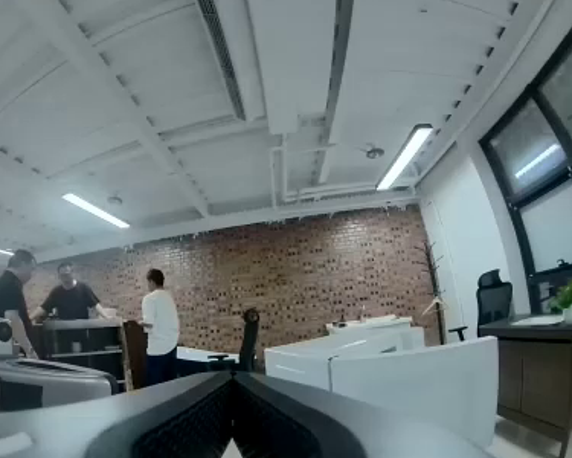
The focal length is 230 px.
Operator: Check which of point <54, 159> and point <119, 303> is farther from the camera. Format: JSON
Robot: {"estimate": "point <119, 303>"}
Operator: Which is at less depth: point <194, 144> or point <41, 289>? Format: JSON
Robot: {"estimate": "point <194, 144>"}
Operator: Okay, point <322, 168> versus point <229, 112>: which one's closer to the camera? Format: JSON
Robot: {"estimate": "point <229, 112>"}
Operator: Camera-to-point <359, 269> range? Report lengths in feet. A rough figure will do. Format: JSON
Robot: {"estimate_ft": 11}
